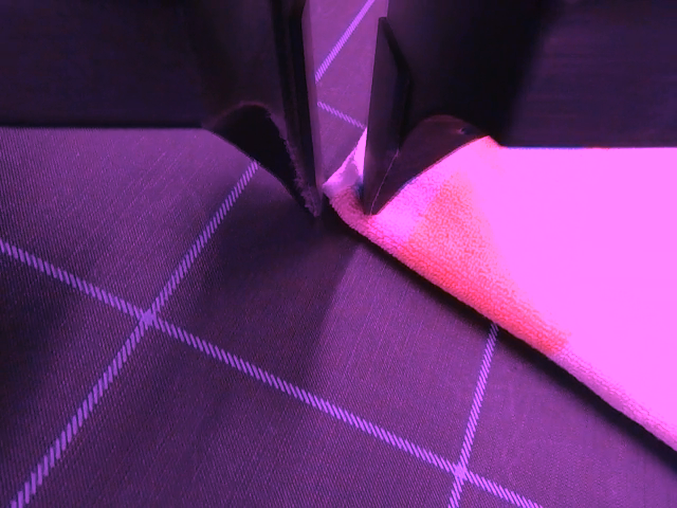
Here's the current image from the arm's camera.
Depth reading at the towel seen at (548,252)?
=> 159 mm
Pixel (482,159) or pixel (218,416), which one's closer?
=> pixel (218,416)
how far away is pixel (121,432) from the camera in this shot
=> 108 mm
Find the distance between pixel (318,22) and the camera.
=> 196 mm
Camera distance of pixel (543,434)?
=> 137 mm
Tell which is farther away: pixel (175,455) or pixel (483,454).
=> pixel (483,454)
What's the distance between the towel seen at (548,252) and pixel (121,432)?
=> 155 mm
